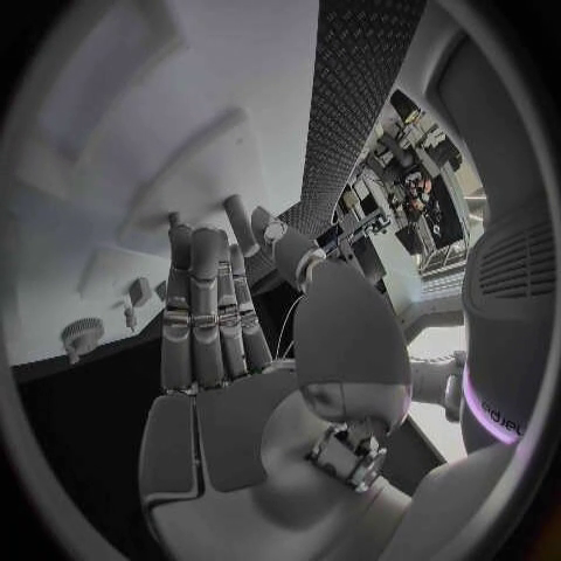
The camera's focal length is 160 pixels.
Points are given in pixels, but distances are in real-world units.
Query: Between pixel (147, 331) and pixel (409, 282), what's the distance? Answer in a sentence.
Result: It's about 405.5 centimeters.
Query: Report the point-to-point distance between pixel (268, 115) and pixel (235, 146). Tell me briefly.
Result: Close to 2.7 centimeters.
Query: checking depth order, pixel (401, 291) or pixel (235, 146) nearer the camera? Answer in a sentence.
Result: Pixel (235, 146) is closer.
